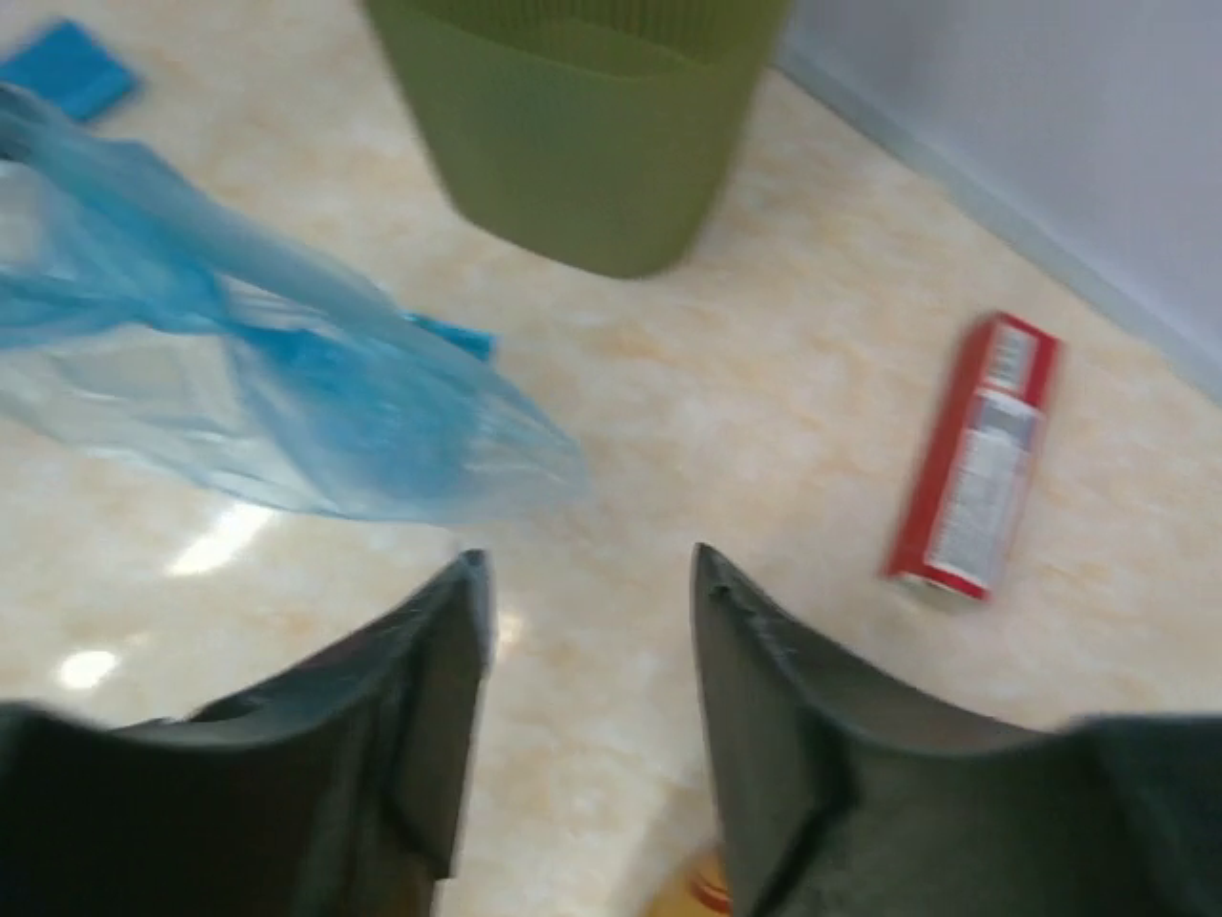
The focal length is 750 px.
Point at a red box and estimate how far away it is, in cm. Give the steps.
Location: (969, 491)
Endpoints: (931, 439), (1030, 474)
Size in the image = √((1030 − 931)² + (474 − 439)²) = 105 px
Actual size ≈ 6.0 cm
Distance from the camera = focal length × actual size ÷ size in the image = 750 × 6.0 ÷ 105 = 42.9 cm
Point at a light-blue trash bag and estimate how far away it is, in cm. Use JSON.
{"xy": [184, 342], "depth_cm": 22.3}
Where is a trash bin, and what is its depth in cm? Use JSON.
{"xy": [579, 123], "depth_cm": 36.6}
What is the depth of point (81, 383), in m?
0.233
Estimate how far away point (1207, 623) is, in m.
0.463
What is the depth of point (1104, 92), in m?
0.456
